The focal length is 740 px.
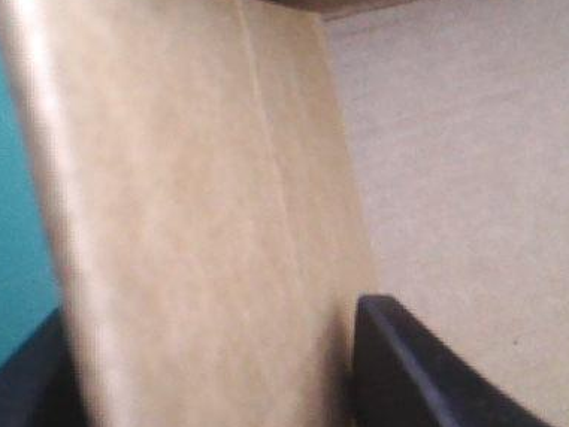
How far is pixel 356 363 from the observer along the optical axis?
11.8cm

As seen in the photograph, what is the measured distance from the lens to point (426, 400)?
8.8cm

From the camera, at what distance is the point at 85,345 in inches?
2.74

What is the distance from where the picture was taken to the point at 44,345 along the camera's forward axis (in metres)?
0.098

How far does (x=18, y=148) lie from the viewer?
0.303 m

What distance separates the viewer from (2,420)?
0.267 ft

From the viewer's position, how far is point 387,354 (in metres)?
0.101

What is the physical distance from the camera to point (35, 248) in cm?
29.3

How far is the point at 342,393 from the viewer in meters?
0.140
